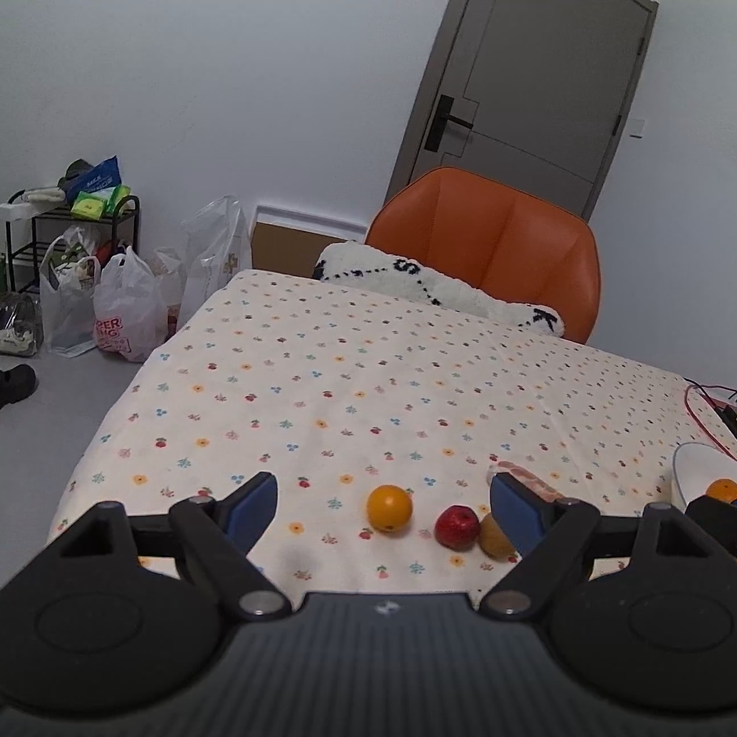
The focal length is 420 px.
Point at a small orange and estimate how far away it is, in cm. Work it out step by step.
Position in the image: (389, 508)
Edges: (366, 508), (412, 508)
Apparent span = 412 − 366 = 46 px
Actual span ≈ 2.4 cm
Distance = focal length × actual span ÷ apparent span = 420 × 2.4 ÷ 46 = 21.9 cm
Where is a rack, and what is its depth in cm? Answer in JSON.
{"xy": [33, 251], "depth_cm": 136.0}
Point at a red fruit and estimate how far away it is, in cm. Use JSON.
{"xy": [458, 523], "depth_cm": 21.8}
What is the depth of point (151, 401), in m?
0.25
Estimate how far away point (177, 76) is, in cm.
116.0
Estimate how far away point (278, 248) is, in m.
1.55
